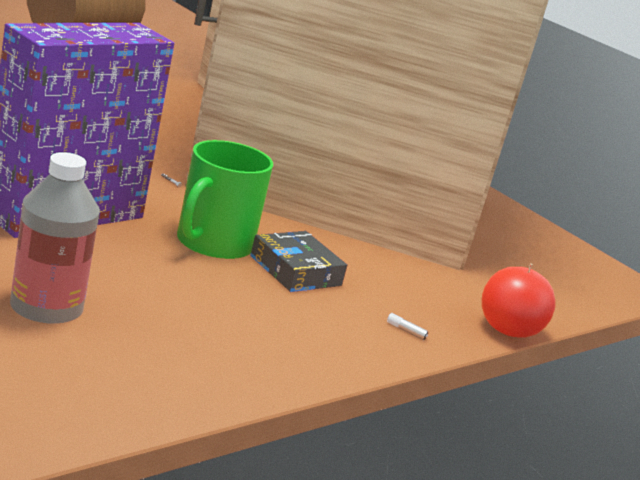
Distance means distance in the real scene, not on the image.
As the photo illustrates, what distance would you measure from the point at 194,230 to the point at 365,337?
0.22m

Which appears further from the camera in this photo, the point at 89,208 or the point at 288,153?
the point at 288,153

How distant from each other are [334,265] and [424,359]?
15.2cm

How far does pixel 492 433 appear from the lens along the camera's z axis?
2.16 m

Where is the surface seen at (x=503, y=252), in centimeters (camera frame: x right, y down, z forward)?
(23.1, 1.6, 139.9)

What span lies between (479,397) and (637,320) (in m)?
0.99

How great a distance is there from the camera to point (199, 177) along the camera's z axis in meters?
1.17

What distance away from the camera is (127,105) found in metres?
1.16

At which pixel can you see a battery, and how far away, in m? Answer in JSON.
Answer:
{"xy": [407, 326], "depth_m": 1.140}

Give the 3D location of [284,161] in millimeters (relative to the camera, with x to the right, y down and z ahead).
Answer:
(-42, -93, 1312)

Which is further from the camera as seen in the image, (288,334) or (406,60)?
(406,60)

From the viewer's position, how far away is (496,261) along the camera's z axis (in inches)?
53.83

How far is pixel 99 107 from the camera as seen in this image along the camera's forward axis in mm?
1132

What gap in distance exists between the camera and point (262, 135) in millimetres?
1306

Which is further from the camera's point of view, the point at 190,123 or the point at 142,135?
the point at 190,123

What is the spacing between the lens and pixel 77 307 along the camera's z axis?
1.01 metres

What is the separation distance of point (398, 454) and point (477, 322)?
0.87 m

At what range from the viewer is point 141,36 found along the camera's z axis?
3.784ft

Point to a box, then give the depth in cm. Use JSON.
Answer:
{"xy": [298, 260], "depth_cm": 117.6}
